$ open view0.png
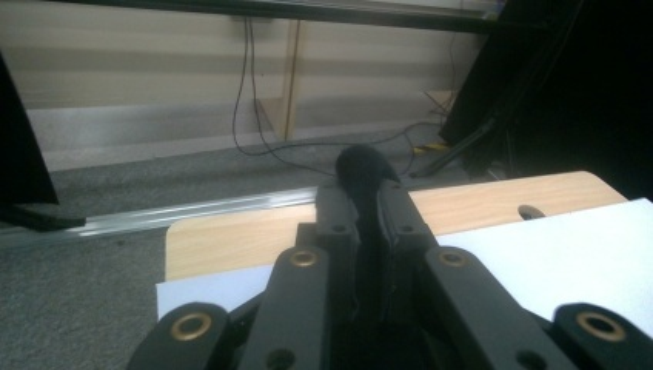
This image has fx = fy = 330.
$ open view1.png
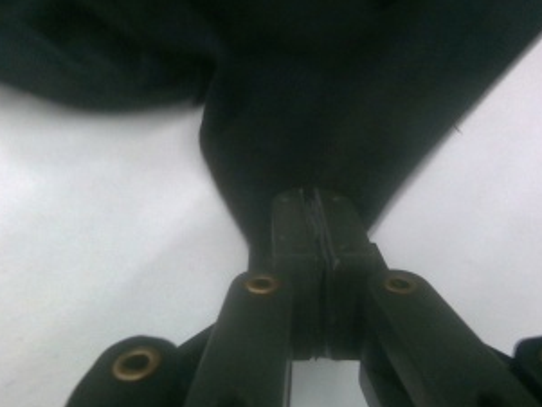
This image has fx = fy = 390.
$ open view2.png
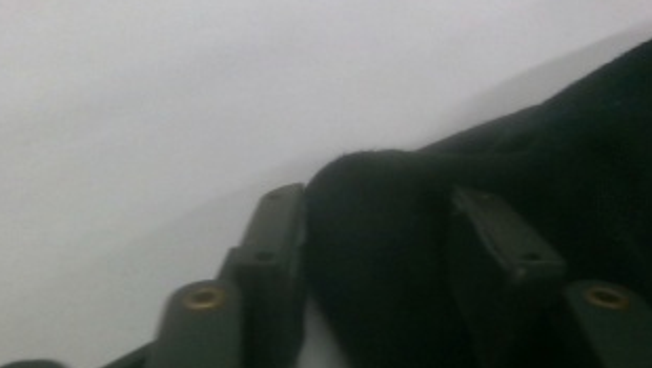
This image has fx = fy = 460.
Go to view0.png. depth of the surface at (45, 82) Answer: Estimated at 107.5 cm.
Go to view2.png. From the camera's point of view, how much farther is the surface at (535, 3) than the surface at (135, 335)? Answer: Around 7.7 cm deeper.
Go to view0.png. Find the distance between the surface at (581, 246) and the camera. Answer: 47.9 cm or so.
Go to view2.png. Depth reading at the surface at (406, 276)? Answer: Estimated at 9.2 cm.
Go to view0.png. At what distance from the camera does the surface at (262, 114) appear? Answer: I'd estimate 178.6 cm.
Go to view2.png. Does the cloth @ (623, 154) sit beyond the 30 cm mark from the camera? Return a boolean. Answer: false
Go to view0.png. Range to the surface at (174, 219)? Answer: 117.0 cm from the camera.
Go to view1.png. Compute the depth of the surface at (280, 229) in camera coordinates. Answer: Maybe 8.8 cm.
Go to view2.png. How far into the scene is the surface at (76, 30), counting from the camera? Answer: The camera is 13.5 cm from the surface at (76, 30).
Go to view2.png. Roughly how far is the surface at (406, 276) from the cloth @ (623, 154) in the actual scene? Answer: Best guess: 7.4 cm.
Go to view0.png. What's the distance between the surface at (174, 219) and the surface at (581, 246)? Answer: They're about 113.6 cm apart.
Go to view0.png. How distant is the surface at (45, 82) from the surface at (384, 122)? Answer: 153.7 cm
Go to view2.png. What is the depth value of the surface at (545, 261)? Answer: 7.1 cm or so.
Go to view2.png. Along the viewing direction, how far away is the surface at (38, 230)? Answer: The surface at (38, 230) sits about 10.4 cm away.
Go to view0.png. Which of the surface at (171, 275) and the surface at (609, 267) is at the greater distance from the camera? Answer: That's the surface at (609, 267).
